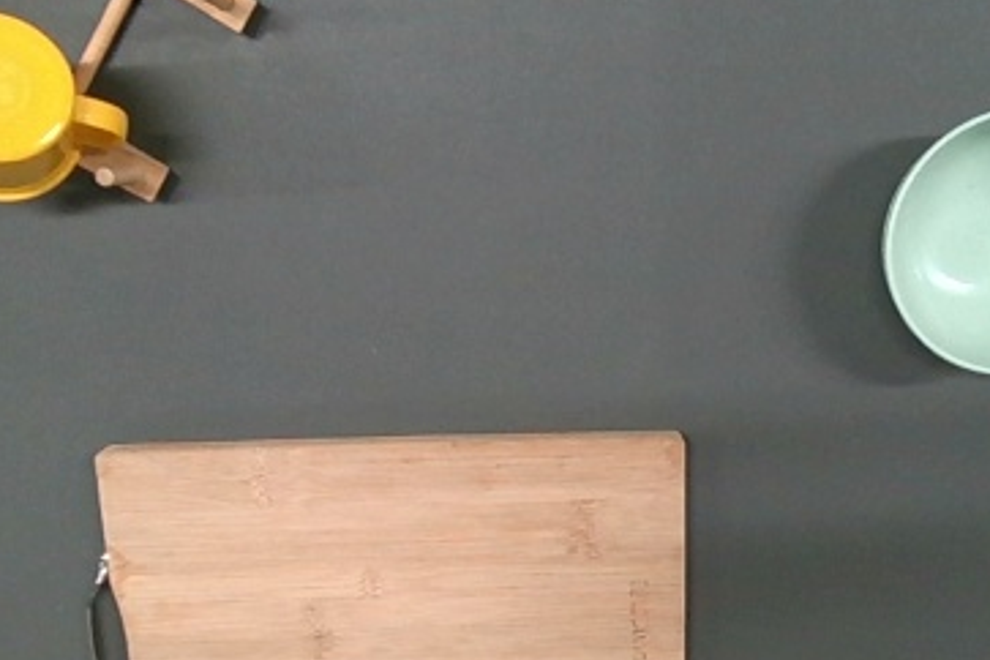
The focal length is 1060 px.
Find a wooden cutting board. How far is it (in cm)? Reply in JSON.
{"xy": [385, 631], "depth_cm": 61.2}
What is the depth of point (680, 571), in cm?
60.5
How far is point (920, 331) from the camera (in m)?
0.545
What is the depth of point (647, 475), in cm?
59.2
